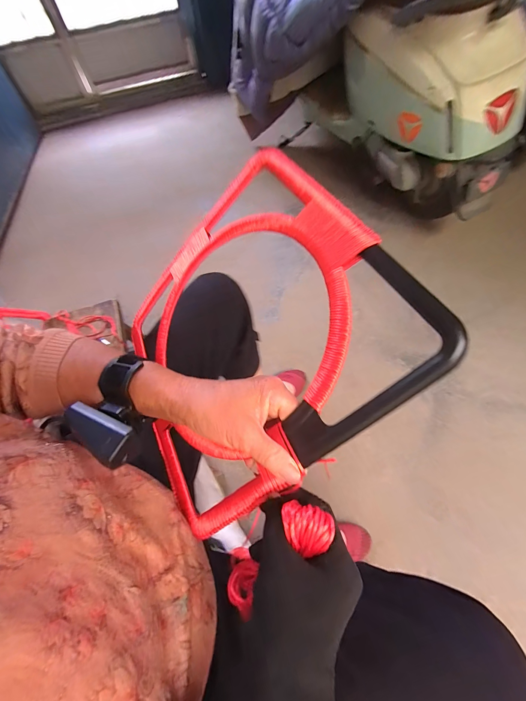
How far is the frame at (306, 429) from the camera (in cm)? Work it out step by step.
Opposite edges: (187, 523), (427, 289)
Physical span: about 37.6 cm
Span in pixels = sqrt((427 - 187)^2 + (523 - 289)^2) = 335 px
Focal length: about 290 px
Distance from the camera = focal length * physical span / span in pixels = 290 * 37.6 / 335 = 32.5 cm
